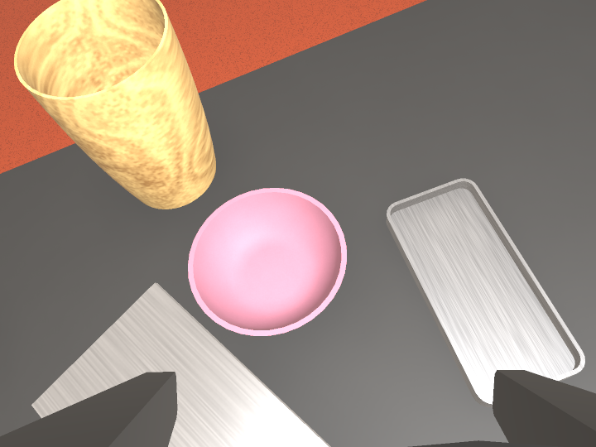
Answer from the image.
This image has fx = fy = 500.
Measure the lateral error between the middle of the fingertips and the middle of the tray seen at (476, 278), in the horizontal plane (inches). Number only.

4.3

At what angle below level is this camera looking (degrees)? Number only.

61

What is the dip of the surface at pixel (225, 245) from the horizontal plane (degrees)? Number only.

49

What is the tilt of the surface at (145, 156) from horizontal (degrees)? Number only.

87

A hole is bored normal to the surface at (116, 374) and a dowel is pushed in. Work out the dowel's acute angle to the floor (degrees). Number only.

90

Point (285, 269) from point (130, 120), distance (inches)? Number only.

4.8

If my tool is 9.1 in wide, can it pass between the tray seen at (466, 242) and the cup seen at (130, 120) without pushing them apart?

No

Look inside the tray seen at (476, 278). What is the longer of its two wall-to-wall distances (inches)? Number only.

4.7

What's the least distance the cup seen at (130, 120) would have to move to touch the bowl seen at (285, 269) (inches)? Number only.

1.2

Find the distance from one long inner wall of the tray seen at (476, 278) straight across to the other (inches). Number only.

2.1

